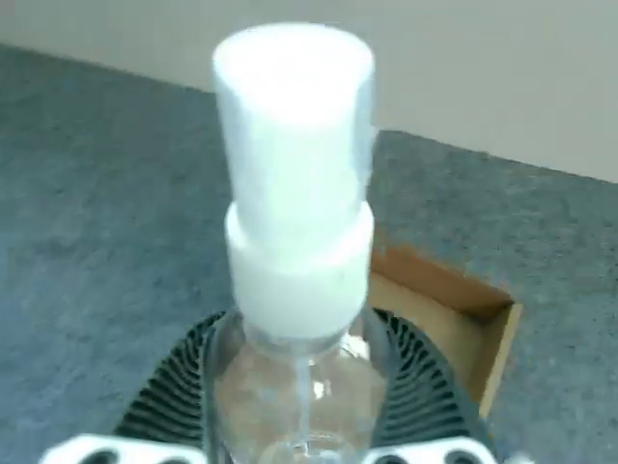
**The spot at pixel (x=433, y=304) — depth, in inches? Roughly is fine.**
12in

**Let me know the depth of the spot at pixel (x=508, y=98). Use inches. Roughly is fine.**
14in

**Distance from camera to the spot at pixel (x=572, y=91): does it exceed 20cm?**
Yes

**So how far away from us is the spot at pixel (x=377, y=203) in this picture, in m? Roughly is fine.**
0.37m

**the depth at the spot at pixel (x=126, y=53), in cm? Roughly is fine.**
45cm

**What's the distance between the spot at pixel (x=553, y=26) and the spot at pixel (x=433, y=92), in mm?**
98mm

